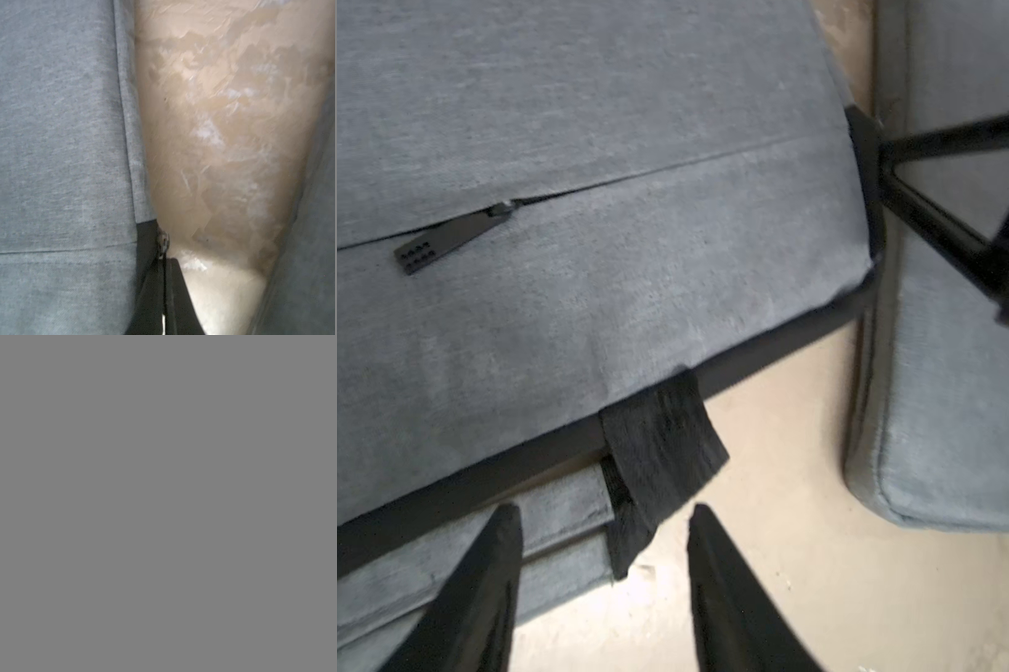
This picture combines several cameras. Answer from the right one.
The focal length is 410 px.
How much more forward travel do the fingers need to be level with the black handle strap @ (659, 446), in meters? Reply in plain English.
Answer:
The gripper's remaining advance to be level with the black handle strap @ (659, 446) is 0.047 m.
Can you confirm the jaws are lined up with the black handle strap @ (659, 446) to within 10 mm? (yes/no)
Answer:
No.
